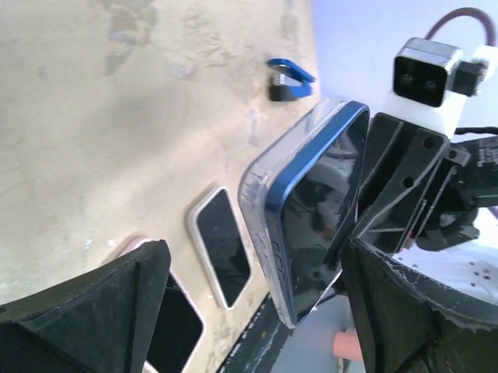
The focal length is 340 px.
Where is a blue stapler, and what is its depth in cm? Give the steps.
Location: (290, 88)
Endpoints: (290, 59), (293, 100)
Size in the image = sqrt((293 - 290)^2 + (100 - 59)^2) = 41 px
Real size: about 6.5 cm
Distance = focal length * real size / size in the image = 340 * 6.5 / 41 = 53.9 cm
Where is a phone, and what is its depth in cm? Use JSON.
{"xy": [330, 196], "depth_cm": 15.9}
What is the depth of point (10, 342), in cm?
6.0
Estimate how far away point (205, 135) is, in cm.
39.1
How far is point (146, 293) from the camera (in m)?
0.121
